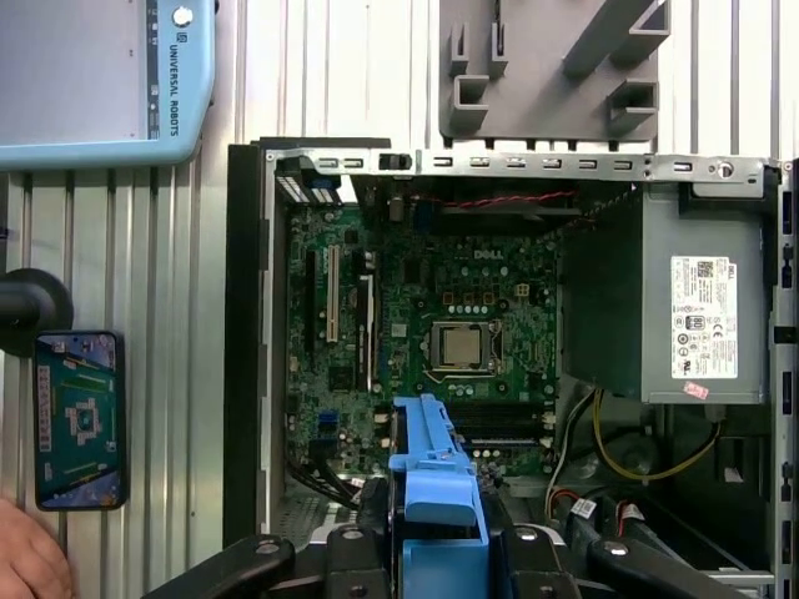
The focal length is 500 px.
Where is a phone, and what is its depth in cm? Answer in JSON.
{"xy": [79, 365], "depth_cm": 44.7}
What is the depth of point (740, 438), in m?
0.312
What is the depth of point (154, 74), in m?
0.429
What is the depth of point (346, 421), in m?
0.445
